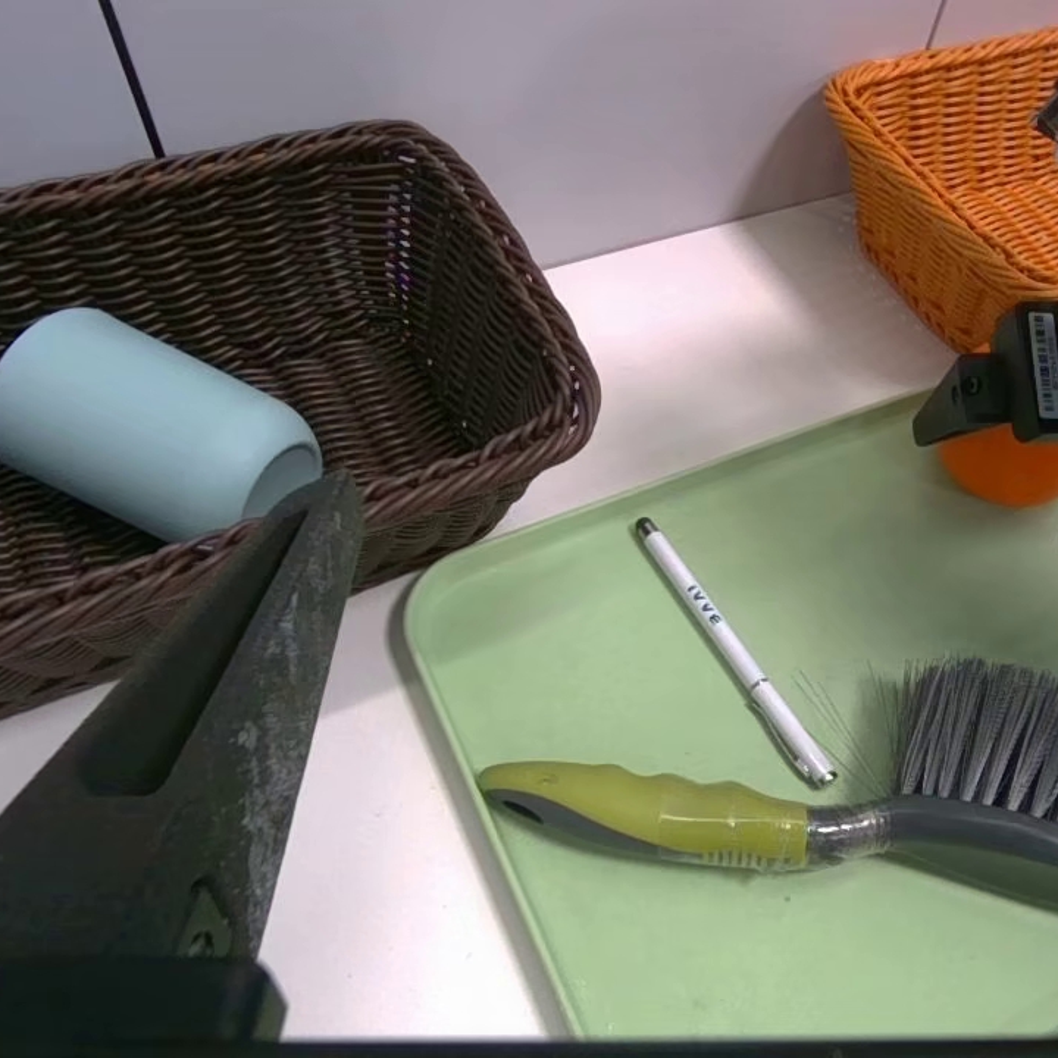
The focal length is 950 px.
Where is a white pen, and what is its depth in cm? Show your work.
Pixel: (736, 650)
Edges: (636, 525), (827, 784)
Apparent span = sqrt((827 - 636)^2 + (784 - 525)^2) = 322 px
True span ≈ 13.6 cm
Distance from the camera = focal length * true span / apparent span = 950 * 13.6 / 322 = 40.1 cm
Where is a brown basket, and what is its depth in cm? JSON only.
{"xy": [460, 293], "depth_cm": 40.8}
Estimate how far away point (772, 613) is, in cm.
40.7
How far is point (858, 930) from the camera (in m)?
0.334
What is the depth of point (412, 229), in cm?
42.5
